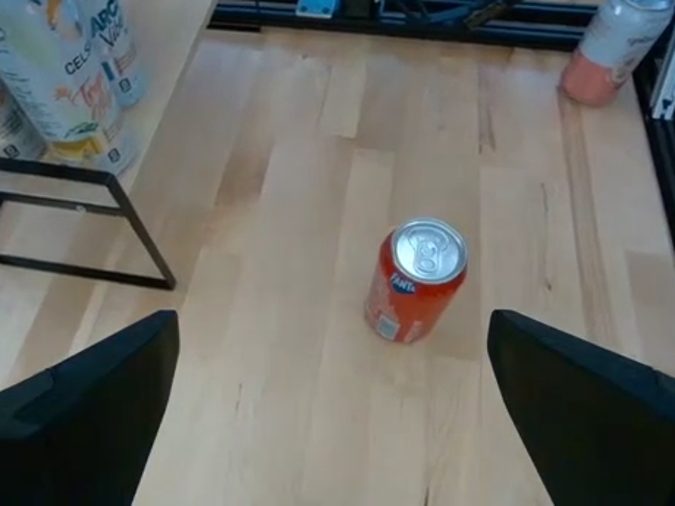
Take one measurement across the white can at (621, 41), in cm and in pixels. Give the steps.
Actual size ≈ 6.9 cm
Edges: (593, 21), (644, 58)
Size in pixels = √((644 − 593)² + (58 − 21)²) = 63 px
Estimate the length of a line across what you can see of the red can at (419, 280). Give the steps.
Actual size ≈ 5.9 cm
Edges: (375, 269), (455, 290)
Size in pixels = √((455 − 375)² + (290 − 269)²) = 83 px
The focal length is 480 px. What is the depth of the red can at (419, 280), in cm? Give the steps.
Depth = focal length × actual size / size in pixels = 480 × 5.9 / 83 = 34.1 cm
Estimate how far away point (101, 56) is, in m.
0.354
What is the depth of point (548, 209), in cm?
49.8
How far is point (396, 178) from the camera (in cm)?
52.5
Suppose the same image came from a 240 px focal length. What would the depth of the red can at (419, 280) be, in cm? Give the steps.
Depth = focal length × actual size / size in pixels = 240 × 5.9 / 83 = 17.1 cm
